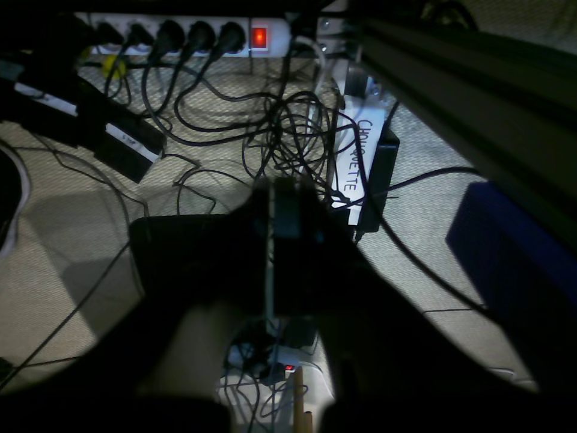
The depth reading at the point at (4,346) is 802 mm.
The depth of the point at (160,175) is 581 mm.
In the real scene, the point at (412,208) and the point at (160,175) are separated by 490 mm, point to point.
